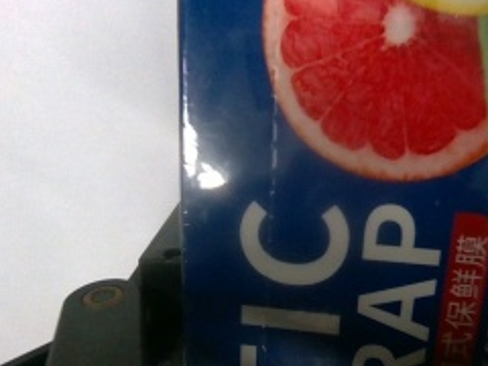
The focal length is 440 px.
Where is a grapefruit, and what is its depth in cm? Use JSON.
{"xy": [375, 57], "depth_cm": 5.9}
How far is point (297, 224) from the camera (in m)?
0.066
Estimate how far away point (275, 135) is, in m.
0.063
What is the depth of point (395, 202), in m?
0.064
